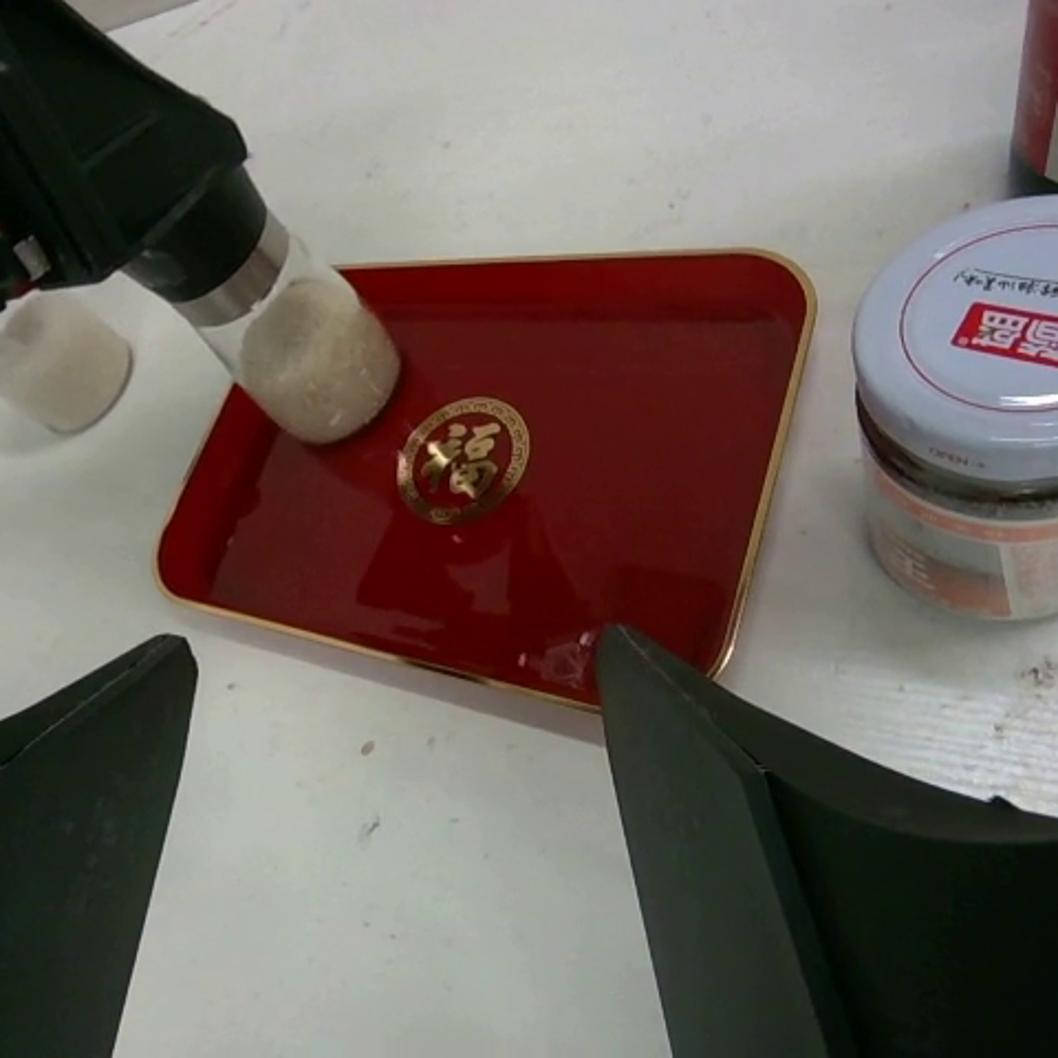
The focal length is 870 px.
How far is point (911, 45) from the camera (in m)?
0.32
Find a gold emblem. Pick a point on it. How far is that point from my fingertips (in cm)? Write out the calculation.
Where the fingertips would meet: pixel (393, 649), depth ≈ 14.9 cm
Gold emblem: pixel (463, 461), depth ≈ 33.3 cm
Forward = object depth - fingertip depth = 33.3 - 14.9 = 18.4 cm
Right of the fingertips ≈ 2.1 cm
Down from the fingertips ≈ -4.8 cm
Distance = sqrt(forward^2 + right^2 + down^2) = sqrt(18.4^2 + 2.1^2 + (-4.8)^2) = 19.1 cm
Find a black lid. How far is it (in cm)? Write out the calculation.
Position in the image: (212, 239)
Opposite edges: (157, 293), (257, 193)
Span in pixels = sqrt((257 - 157)^2 + (293 - 193)^2) = 141 px
True span ≈ 4.7 cm
Depth = focal length * true span / span in pixels = 870 * 4.7 / 141 = 29.0 cm
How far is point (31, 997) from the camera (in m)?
0.09
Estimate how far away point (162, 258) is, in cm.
27.8
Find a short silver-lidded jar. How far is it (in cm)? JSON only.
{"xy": [992, 397], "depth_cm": 16.2}
